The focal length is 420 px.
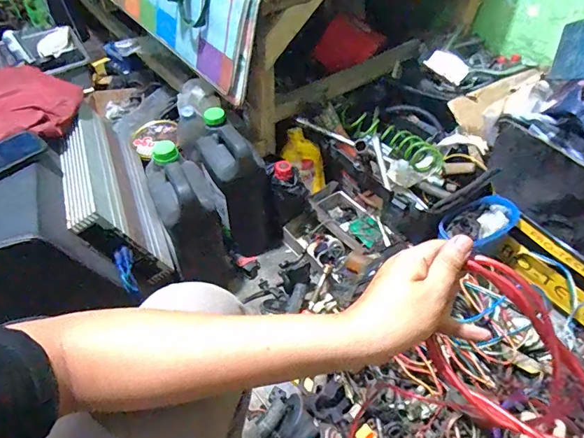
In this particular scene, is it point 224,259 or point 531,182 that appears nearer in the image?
point 531,182

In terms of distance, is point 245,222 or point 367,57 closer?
point 245,222

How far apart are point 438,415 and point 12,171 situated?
31.82 inches

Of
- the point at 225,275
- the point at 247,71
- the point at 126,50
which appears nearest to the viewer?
the point at 247,71

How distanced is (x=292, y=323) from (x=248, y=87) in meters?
0.60

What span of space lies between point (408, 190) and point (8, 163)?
80.5 cm

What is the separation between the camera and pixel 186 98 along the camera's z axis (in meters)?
0.95

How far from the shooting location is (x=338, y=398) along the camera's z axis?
0.73 m

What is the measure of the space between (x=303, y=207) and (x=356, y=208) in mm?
135

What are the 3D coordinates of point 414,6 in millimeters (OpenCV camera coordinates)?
(300, -524, 1065)

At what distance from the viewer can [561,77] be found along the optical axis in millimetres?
819

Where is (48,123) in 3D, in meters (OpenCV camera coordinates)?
(-0.449, -0.176, 0.741)

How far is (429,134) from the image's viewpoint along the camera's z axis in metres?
1.01

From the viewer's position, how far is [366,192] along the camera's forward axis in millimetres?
1021

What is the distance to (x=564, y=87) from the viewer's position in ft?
2.70

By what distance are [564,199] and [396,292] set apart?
613 mm

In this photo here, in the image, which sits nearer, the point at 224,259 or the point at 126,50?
the point at 224,259

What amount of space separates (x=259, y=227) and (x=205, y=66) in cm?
38.2

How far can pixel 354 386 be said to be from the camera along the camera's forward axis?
2.503 feet

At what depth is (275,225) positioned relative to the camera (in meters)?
1.02

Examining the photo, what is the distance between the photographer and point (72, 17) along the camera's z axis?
1689 mm

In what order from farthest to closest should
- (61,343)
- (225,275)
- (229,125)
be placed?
1. (225,275)
2. (229,125)
3. (61,343)

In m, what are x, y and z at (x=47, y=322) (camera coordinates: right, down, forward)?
(-0.212, 0.090, 0.348)
